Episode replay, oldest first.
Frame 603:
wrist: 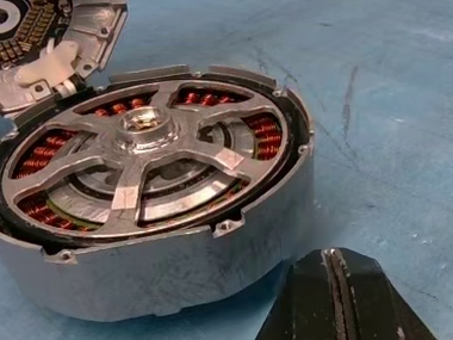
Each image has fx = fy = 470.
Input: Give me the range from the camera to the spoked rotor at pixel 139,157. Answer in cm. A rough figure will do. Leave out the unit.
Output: 13
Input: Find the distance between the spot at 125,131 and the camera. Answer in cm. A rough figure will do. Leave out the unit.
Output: 14
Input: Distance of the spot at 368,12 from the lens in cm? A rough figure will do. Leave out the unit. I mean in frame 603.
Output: 29
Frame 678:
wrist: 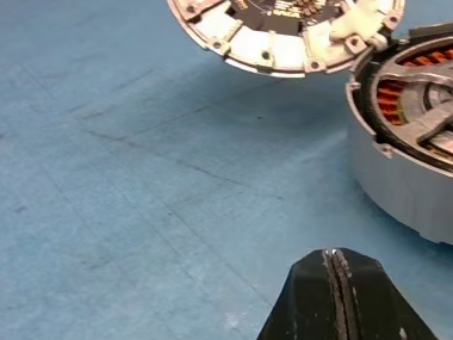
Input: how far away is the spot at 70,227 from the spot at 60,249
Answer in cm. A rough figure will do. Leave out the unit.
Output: 1
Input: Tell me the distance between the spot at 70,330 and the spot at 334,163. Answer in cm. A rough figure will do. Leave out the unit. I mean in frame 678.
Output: 10
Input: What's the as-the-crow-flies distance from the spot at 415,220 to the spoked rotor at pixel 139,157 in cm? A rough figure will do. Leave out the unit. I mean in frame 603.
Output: 9
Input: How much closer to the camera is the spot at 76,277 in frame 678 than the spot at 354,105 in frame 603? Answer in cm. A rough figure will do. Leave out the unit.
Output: 6
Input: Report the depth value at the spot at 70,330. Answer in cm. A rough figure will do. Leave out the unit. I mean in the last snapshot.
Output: 13
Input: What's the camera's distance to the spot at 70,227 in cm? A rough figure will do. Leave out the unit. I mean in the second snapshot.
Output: 16
